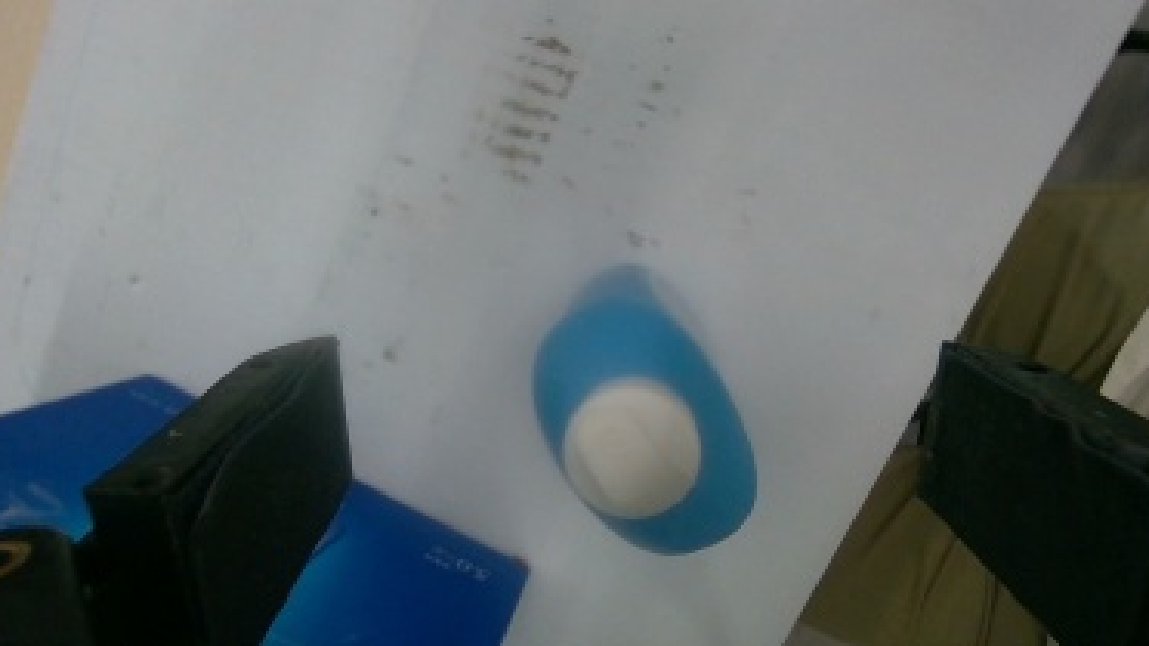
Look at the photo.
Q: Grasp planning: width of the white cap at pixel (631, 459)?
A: Approximately 3.2 centimetres.
